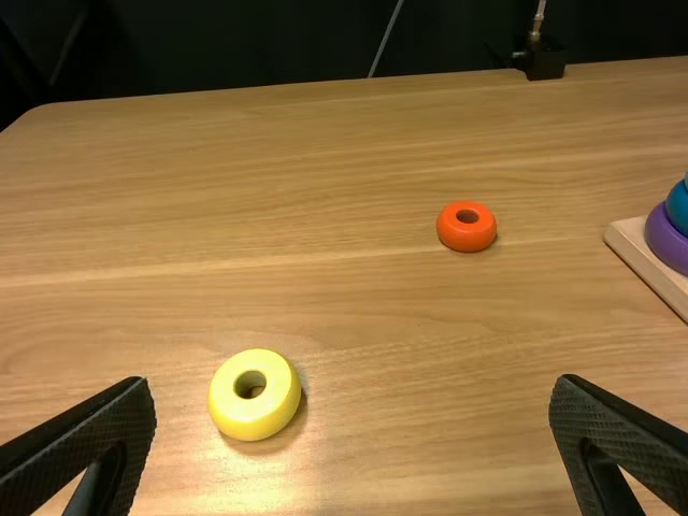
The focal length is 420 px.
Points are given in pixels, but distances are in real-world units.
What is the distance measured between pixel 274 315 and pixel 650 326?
23.3 centimetres

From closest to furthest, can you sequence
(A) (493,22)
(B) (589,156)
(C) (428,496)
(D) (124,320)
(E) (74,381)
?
(C) (428,496)
(E) (74,381)
(D) (124,320)
(B) (589,156)
(A) (493,22)

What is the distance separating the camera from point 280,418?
0.683ft

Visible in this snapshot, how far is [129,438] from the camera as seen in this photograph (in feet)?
0.236

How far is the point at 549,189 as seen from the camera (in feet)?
1.185

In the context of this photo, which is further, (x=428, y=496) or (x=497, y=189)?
(x=497, y=189)

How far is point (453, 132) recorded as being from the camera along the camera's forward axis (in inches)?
17.53

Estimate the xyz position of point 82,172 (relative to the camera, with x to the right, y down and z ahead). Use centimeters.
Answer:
(-27.3, -8.6, 42.9)

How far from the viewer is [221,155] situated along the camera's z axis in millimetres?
437

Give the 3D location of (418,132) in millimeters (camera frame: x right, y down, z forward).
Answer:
(76, -132, 450)

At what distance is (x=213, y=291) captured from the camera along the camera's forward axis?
0.965 feet

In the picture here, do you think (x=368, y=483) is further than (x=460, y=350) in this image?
No

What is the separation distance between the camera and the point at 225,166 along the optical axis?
42.0 cm

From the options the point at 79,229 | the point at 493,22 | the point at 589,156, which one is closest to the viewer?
the point at 79,229

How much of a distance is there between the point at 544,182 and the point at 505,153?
0.185ft

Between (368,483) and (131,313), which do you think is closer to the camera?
(368,483)

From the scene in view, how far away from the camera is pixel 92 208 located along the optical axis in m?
0.379

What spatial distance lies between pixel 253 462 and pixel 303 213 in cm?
20.3

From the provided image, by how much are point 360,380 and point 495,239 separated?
156 millimetres

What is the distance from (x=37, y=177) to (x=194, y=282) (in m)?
0.261

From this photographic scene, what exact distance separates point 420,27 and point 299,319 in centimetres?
52.6

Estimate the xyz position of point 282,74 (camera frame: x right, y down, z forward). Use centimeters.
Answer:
(-9.9, -27.4, 63.2)

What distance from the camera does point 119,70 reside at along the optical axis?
60.9 cm
